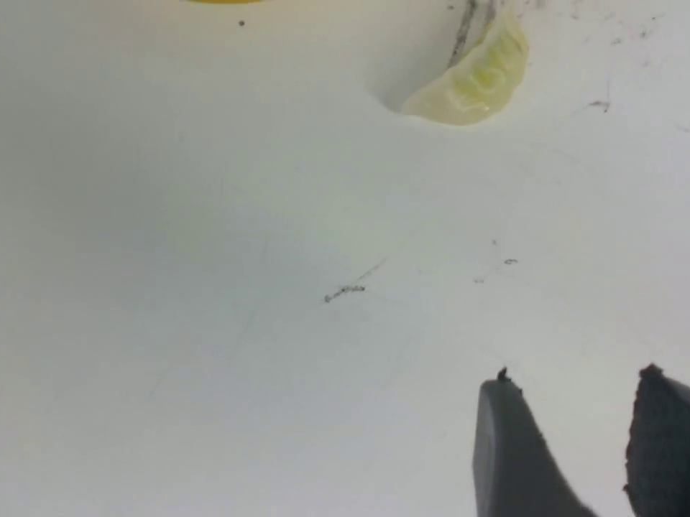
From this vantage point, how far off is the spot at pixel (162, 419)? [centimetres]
25.4
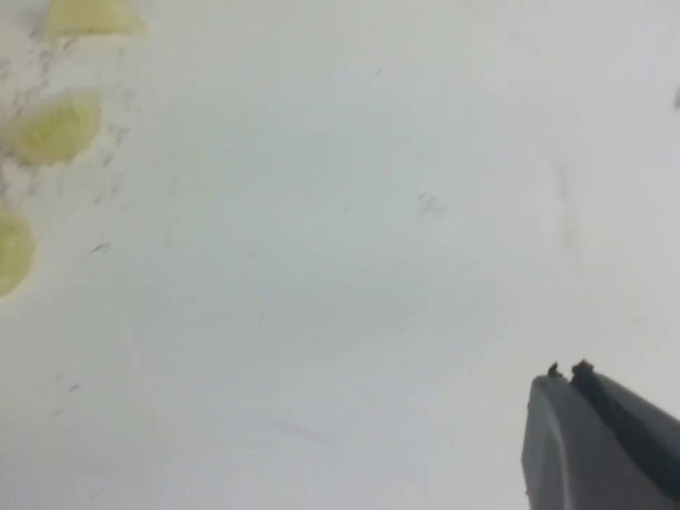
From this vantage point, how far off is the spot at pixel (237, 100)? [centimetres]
35.5
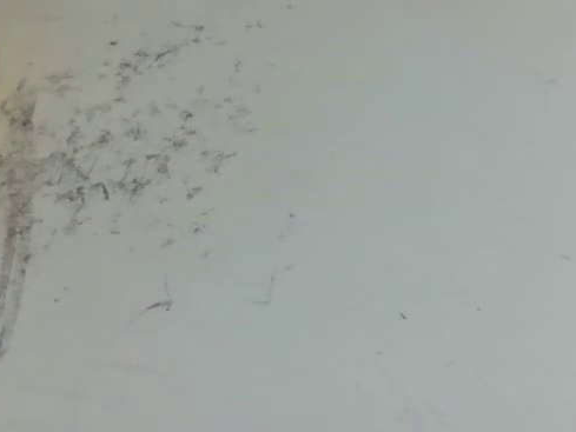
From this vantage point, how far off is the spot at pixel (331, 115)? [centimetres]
38.8
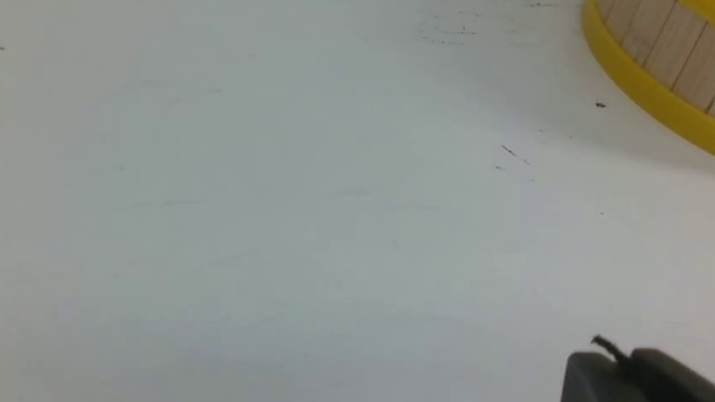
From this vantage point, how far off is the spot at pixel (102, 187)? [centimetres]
27.7
